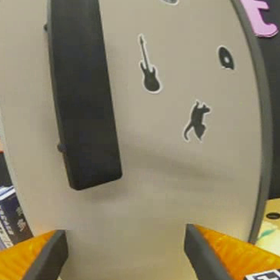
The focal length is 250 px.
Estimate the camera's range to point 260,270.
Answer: Maybe 85 mm.
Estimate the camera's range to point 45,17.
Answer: Maybe 137 mm.
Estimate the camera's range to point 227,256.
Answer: Maybe 104 mm.
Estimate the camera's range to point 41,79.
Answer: Maybe 138 mm.
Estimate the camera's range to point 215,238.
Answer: Maybe 127 mm.
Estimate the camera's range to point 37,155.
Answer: Maybe 138 mm.
